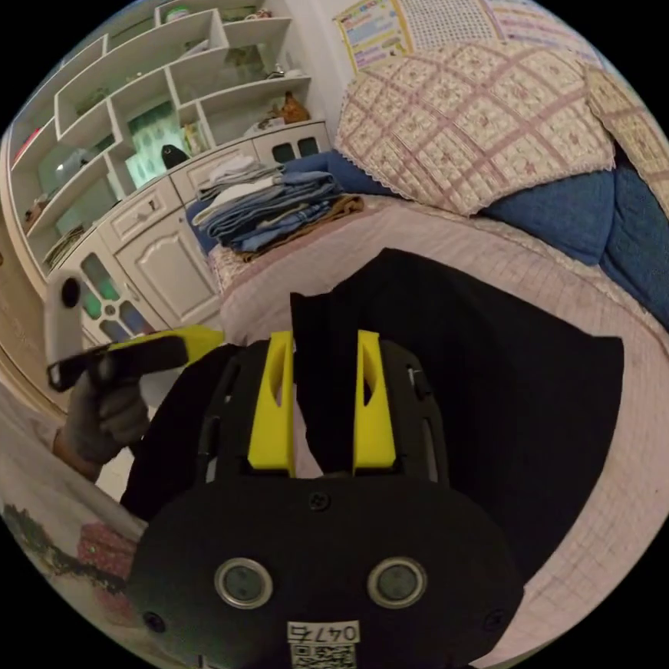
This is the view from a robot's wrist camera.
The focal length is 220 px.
> 40 centimetres — is the point at (381, 148) closer than that to the camera?
Nope.
> What's the depth to the point at (230, 255)? Round it. Spell it out.
Ninety-two centimetres.
> 100 centimetres: is the point at (219, 211) farther than that from the camera?
Nope.
